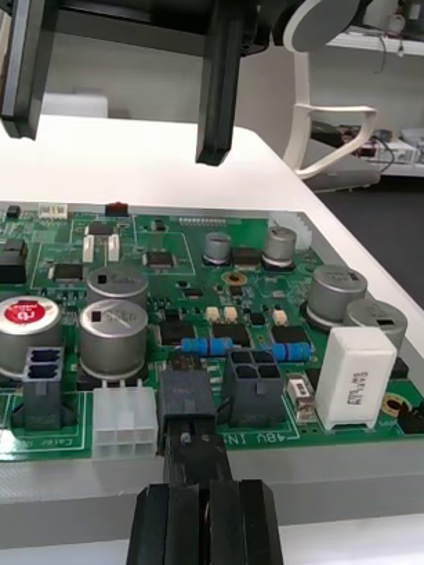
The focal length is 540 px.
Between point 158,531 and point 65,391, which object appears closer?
point 158,531

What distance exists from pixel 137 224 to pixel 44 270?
0.176ft

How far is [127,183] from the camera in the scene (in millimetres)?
751

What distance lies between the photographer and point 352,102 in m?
3.476

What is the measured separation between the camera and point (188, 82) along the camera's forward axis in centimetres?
305.0

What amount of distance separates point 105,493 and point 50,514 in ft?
0.040

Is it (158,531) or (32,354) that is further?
(32,354)

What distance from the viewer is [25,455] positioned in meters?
0.124

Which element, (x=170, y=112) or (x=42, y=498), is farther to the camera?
(x=170, y=112)

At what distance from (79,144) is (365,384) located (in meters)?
0.828

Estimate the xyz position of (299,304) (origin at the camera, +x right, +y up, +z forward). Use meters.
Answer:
(0.031, -0.008, 0.191)

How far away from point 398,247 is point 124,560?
9.421 feet

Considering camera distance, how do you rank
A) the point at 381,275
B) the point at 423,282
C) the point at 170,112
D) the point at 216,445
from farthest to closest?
the point at 170,112
the point at 423,282
the point at 381,275
the point at 216,445

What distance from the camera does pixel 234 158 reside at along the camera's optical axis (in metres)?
0.918

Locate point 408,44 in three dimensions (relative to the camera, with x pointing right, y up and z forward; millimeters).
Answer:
(1105, 1340, 2961)

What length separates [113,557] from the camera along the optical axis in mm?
145

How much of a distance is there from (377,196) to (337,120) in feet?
2.004

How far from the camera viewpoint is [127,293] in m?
0.156

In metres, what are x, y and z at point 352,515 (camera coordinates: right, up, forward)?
(0.034, -0.057, 0.133)

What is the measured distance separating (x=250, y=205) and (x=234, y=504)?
2.129ft

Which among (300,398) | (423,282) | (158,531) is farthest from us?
(423,282)

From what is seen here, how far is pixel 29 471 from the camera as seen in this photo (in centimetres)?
12.0

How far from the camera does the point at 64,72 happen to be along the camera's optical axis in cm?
284.0
